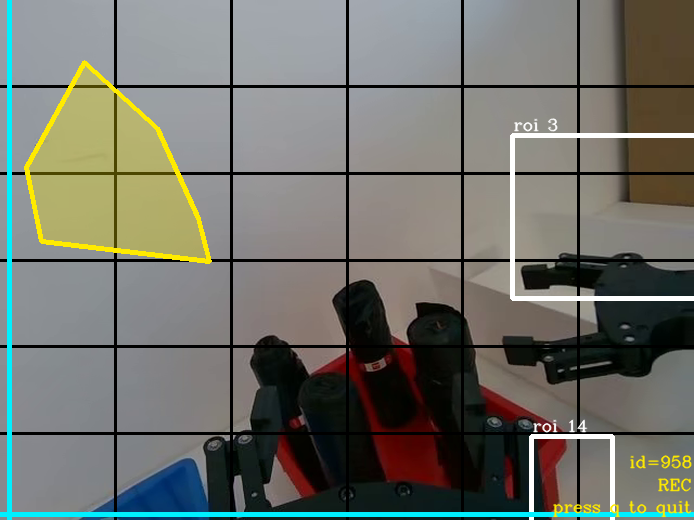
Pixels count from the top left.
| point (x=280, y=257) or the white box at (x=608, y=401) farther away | point (x=280, y=257) |
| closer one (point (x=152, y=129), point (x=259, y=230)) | point (x=152, y=129) |
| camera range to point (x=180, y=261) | 47 cm |
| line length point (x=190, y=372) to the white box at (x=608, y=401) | 43 cm |
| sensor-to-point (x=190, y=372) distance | 50 cm |
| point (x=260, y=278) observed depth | 52 cm |
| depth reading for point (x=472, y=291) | 47 cm |
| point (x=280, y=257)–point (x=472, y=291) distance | 23 cm |
